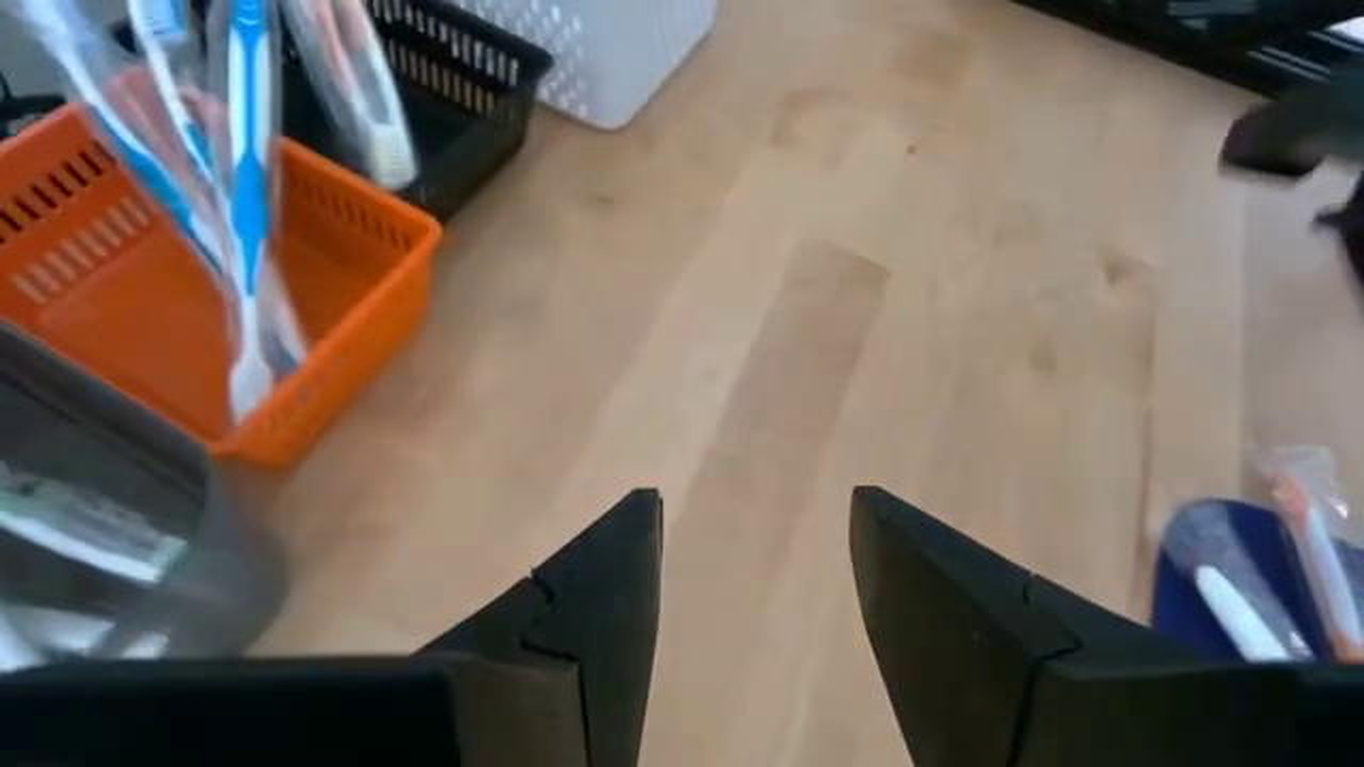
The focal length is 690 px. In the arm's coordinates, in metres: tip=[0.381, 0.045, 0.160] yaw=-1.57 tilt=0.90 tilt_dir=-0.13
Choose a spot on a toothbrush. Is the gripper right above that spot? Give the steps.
Toothbrush: at (248, 33)
Going straight down, the gripper lands at: (643, 675)
Error right in the picture ≈ -0.169 m
Error up in the picture ≈ 0.214 m
Picture right, in the arm's axes = (cos(yaw), sin(yaw)) = (cos(-1.57), sin(-1.57)) = (0.001, -1.000)
Picture up, in the arm's axes = (-sin(yaw), cos(yaw)) = (1.000, 0.001)
Move = error right * picture right + error up * picture up = -0.169 * (0.001, -1.000) + 0.214 * (1.000, 0.001) = (0.214, 0.169) m
Target = tip + move = (0.381, 0.045) + (0.214, 0.169) = (0.595, 0.214) m
Length of the move = sqrt(0.214^2 + 0.169^2) = 0.273 m
Lined up (within 0.02 m)? 0.273 >= 0.02, so no
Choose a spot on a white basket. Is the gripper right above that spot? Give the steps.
White basket: at (619, 41)
Going straight down, the gripper lands at: (643, 675)
Error right in the picture ≈ -0.028 m
Error up in the picture ≈ 0.261 m
Picture right, in the arm's axes = (cos(yaw), sin(yaw)) = (cos(-1.57), sin(-1.57)) = (0.001, -1.000)
Picture up, in the arm's axes = (-sin(yaw), cos(yaw)) = (1.000, 0.001)
Move = error right * picture right + error up * picture up = -0.028 * (0.001, -1.000) + 0.261 * (1.000, 0.001) = (0.261, 0.028) m
Target = tip + move = (0.381, 0.045) + (0.261, 0.028) = (0.642, 0.073) m
Length of the move = sqrt(0.261^2 + 0.028^2) = 0.262 m
Lined up (within 0.02 m)? 0.262 >= 0.02, so no
